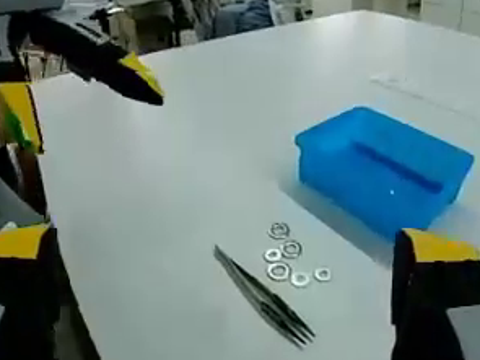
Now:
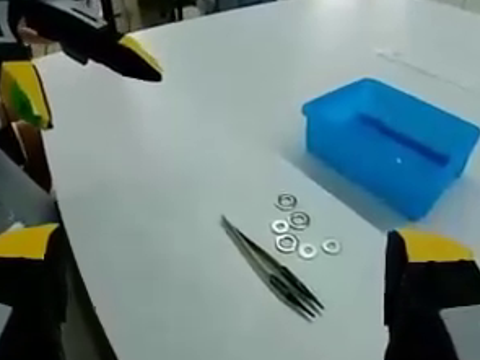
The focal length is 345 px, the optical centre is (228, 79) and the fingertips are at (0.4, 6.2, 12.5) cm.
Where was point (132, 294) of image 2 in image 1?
[128, 322]
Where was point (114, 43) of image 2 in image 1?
[116, 62]
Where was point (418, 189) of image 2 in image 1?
[411, 217]
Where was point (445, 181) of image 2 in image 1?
[437, 208]
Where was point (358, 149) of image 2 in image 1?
[352, 177]
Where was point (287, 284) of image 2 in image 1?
[279, 311]
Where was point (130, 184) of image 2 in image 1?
[126, 213]
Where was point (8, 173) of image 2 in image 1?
[5, 197]
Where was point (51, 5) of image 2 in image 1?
[54, 19]
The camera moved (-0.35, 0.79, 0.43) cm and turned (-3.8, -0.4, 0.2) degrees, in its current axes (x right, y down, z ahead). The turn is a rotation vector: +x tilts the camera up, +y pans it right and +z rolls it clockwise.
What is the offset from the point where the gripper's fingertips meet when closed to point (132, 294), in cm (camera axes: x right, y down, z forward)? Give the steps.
Same point in image 1: (128, 322)
Lens distortion: too large to triangulate
Estimated depth ≈ 21.5 cm
Right of the camera ≈ -7.2 cm
Down from the camera ≈ 16.1 cm
From the fingertips = (right, down, depth) - fingertips = (-7.2, 16.1, 21.5) - (0.4, 6.2, 12.5) = (-7.6, 9.9, 9.0) cm
Would closing now pinch that exact spot? no
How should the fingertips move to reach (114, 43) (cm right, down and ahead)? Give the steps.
Same point in image 1: (116, 62)
Lens distortion: too large to triangulate
Estimated depth ≈ 23.1 cm
Right of the camera ≈ -7.9 cm
Down from the camera ≈ -2.5 cm
From the fingertips = (right, down, depth) - fingertips = (-7.9, -2.5, 23.1) - (0.4, 6.2, 12.5) = (-8.3, -8.7, 10.6) cm
Would closing now pinch that exact spot? no
